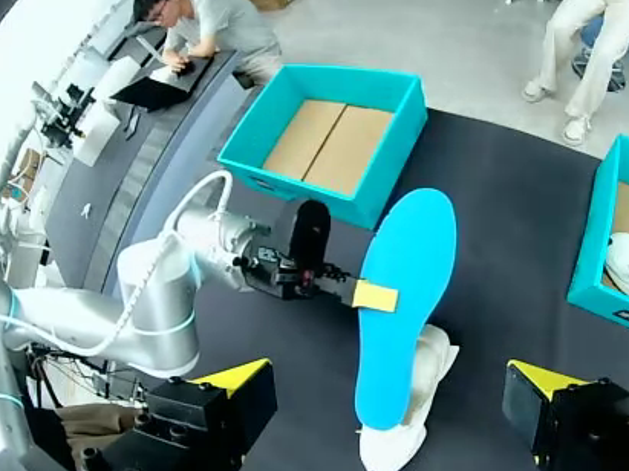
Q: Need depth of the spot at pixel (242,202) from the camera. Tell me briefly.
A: Looks like 0.820 m.
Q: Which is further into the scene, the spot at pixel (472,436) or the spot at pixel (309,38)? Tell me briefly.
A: The spot at pixel (309,38) is further away.
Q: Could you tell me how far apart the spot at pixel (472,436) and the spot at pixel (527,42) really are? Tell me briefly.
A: Close to 2.256 m.
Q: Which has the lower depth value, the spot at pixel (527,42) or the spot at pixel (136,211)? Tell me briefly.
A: The spot at pixel (136,211) is closest.
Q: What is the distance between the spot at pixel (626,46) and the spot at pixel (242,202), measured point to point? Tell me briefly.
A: 1.671 m
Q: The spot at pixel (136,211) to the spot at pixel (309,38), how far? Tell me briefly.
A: That's roughly 2.010 m.
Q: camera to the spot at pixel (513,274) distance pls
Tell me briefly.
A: 0.489 m or so.
